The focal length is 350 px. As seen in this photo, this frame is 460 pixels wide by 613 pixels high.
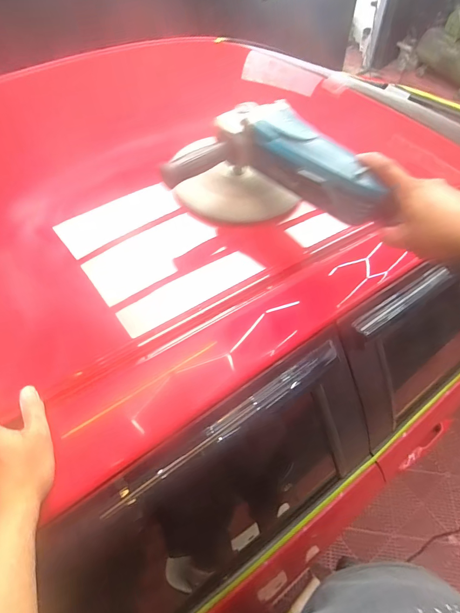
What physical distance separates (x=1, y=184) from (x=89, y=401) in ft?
1.445

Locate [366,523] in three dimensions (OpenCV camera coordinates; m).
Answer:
(0.631, 1.002, 1.641)

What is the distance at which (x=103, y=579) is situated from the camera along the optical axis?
106.3cm

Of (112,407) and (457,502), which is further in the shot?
(457,502)

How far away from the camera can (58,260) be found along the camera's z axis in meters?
0.530

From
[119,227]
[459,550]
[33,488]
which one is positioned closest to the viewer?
[33,488]

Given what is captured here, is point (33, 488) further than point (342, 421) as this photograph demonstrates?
No

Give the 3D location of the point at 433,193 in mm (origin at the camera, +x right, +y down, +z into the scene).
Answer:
(218, -121, 376)

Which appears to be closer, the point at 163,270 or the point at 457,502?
the point at 163,270

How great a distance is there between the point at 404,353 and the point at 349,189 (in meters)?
1.311

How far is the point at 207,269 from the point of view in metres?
0.649

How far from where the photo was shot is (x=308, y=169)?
455 mm

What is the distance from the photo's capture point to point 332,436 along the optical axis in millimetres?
644

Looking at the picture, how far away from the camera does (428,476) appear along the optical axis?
5.529ft

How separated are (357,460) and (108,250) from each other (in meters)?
0.656

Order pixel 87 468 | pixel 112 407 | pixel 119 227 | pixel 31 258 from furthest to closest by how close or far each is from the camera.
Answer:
1. pixel 119 227
2. pixel 31 258
3. pixel 112 407
4. pixel 87 468

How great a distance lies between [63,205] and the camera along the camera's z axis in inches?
23.20

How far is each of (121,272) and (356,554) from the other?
1.690m

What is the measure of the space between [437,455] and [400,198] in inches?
69.79

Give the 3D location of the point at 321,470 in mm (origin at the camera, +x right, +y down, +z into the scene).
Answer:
(202, 361, 782)

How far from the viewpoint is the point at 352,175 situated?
0.426 m

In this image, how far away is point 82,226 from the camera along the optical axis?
1.896 feet

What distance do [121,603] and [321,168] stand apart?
1.313 metres
